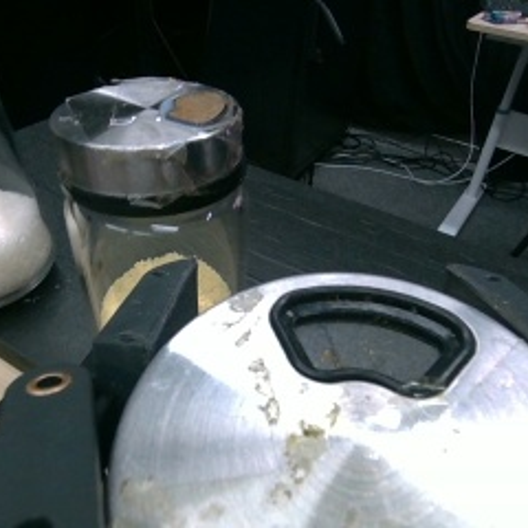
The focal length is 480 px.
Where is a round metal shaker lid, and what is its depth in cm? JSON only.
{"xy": [146, 130], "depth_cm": 12.5}
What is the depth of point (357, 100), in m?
2.272
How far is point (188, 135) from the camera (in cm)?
12.3
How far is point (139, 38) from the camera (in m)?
1.458
